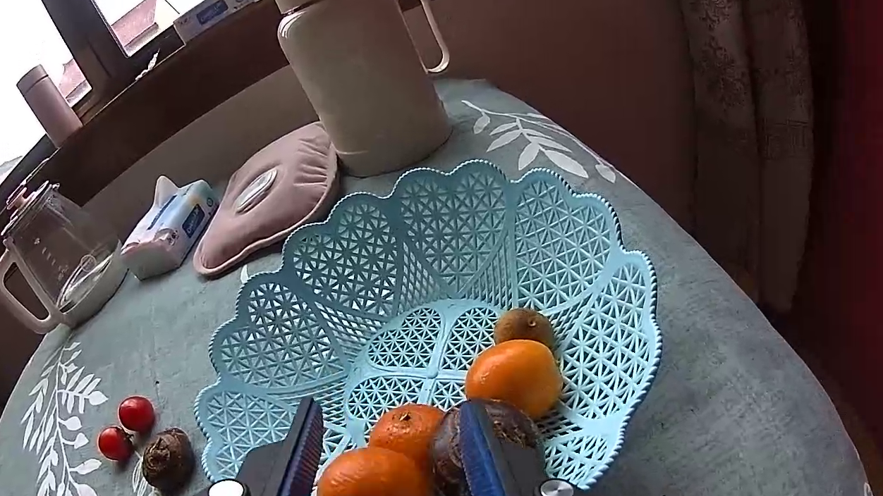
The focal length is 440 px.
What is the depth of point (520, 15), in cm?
55.7
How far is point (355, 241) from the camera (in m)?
0.271
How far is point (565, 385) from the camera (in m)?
0.179
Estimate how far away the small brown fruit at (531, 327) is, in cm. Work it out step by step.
Actual size ≈ 2.7 cm
Endpoints: (495, 324), (552, 329)
Apparent size = √((552 - 495)² + (329 - 324)²) = 57 px
Distance = focal length × actual size / apparent size = 440 × 2.7 / 57 = 20.8 cm
